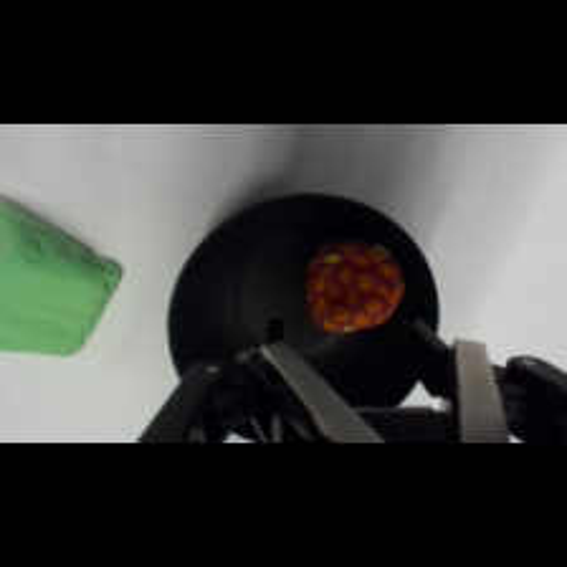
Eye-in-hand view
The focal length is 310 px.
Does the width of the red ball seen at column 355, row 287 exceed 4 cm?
yes
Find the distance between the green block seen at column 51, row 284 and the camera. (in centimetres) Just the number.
19.9
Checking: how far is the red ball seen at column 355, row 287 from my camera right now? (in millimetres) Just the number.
192
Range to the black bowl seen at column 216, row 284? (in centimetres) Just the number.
22.1
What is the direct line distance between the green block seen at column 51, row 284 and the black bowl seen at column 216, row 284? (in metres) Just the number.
0.104
